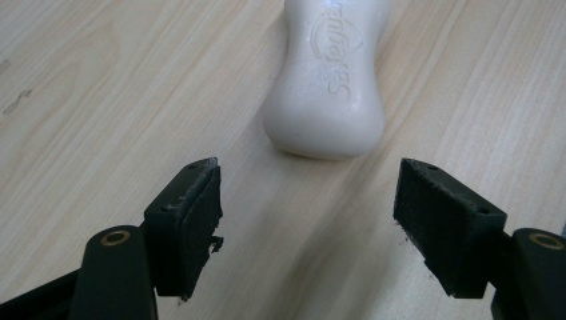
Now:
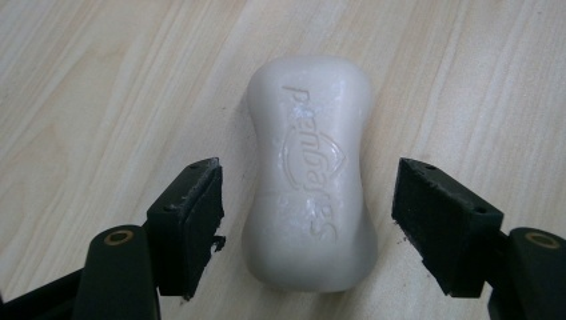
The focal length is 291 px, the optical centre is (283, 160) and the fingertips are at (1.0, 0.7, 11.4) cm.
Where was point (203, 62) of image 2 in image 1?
out of view
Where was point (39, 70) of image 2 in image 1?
out of view
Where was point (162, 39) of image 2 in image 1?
out of view
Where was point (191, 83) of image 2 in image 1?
[235, 2]
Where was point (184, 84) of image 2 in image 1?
[229, 2]
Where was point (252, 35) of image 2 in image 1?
out of view
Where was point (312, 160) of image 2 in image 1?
[335, 39]
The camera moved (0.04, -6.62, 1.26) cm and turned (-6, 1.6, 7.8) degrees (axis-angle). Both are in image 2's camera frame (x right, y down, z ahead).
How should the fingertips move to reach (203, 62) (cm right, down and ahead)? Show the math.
Match in image 1: out of view, so can't triangulate
Depth by eye ≈ 14.8 cm
Right of the camera = (x − centre x) × depth / focal length = (203 − 283) × 14.8 / 291 = -4.1 cm
Down from the camera = (y − centre y) × depth / focal length = (62 − 160) × 14.8 / 291 = -5.0 cm
Offset = (right, down, depth) − fingertips = (-4.1, -5.0, 14.8) − (1.0, 0.7, 11.4) = (-5.1, -5.7, 3.4) cm
If I closed now, would that point be between the fingertips? no
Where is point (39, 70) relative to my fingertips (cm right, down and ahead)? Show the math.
Match in image 1: out of view, so can't triangulate
Depth by eye ≈ 15.4 cm
Right of the camera ≈ -13.1 cm
Down from the camera ≈ -4.8 cm
Offset = (right, down, depth) − fingertips = (-13.1, -4.8, 15.4) − (1.0, 0.7, 11.4) = (-14.1, -5.5, 4.0) cm
If I closed now, would that point be between the fingertips? no
